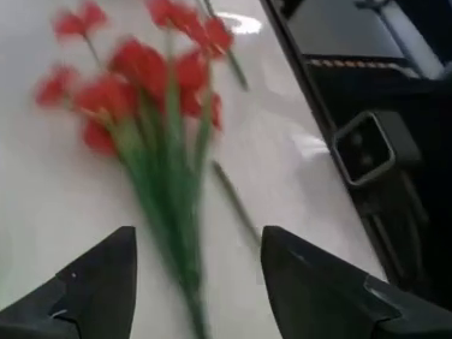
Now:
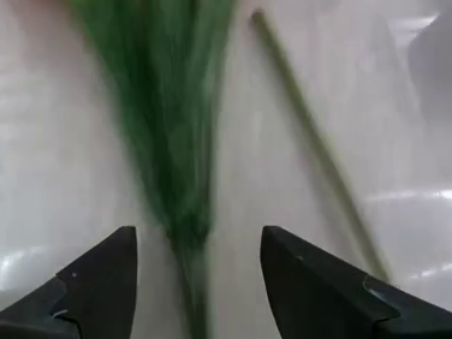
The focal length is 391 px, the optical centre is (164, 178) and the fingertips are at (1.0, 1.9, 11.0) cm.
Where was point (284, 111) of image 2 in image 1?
[234, 217]
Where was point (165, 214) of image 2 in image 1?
[178, 273]
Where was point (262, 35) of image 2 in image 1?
[218, 175]
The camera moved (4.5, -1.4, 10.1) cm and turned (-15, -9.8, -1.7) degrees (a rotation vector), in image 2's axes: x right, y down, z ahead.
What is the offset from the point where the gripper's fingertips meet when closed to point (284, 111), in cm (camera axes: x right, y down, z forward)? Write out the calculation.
Match in image 1: (234, 217)
Lens distortion: small
Without the rotation = (234, 217) rotated by (15, 9.8, 1.7) degrees = (307, 116)
Disparity in x = 307 - 284 = 23 px
Pixels from centre = 307 - 164 = 143 px
Depth = (focal length * move right - pixels from centre * move ahead) / disparity = (391 * 4.5 - 143 * 10.1) / 23 = (1759.5 - 1444.3) / 23 = 315.2 / 23 = 13.7 cm
Right of the camera = (x - centre x) * depth / focal length = (284 - 164) * 13.7 / 391 = 4.2 cm
Down from the camera = (y - centre y) * depth / focal length = (111 - 178) * 13.7 / 391 = -2.3 cm
Offset = (right, down, depth) - fingertips = (4.2, -2.3, 13.7) - (1.0, 1.9, 11.0) = (3.2, -4.2, 2.7) cm
Is that point where the fingertips would close? no
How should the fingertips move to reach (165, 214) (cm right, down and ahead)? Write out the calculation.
Match in image 1: (178, 273)
Lens distortion: small
Without the rotation = (178, 273) rotated by (15, 9.8, 1.7) degrees = (244, 171)
Disparity in x = 244 - 165 = 79 px
Pixels from centre = 244 - 164 = 80 px
Depth = (focal length * move right - pixels from centre * move ahead) / disparity = (391 * 4.5 - 80 * 10.1) / 79 = (1759.5 - 808) / 79 = 951.5 / 79 = 12.0 cm
Right of the camera = (x - centre x) * depth / focal length = (165 - 164) * 12.0 / 391 = 0.0 cm
Down from the camera = (y - centre y) * depth / focal length = (214 - 178) * 12.0 / 391 = 1.1 cm
Offset = (right, down, depth) - fingertips = (0.0, 1.1, 12.0) - (1.0, 1.9, 11.0) = (-1.0, -0.8, 1.0) cm
Is that point where the fingertips would close? maybe
